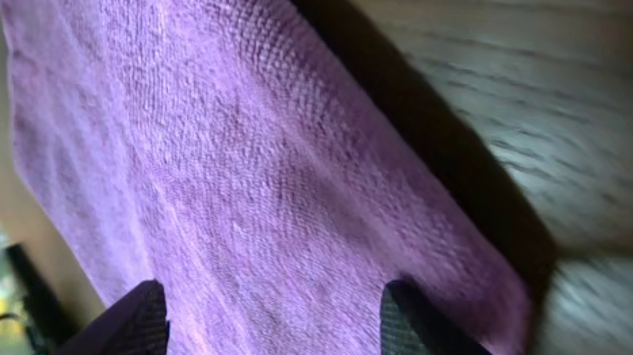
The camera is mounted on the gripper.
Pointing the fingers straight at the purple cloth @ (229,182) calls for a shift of 1.1 centimetres to the left and 1.1 centimetres up.
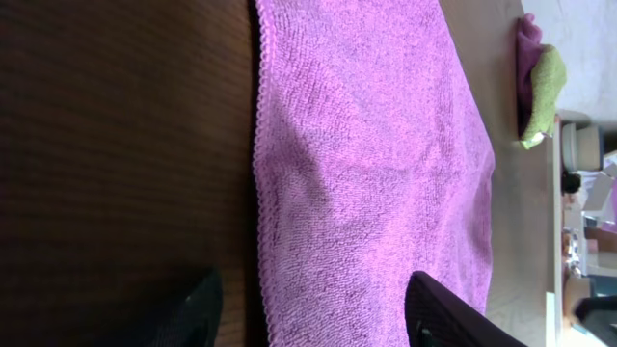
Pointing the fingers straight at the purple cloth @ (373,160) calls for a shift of 3.3 centimetres to the right and 0.6 centimetres up.
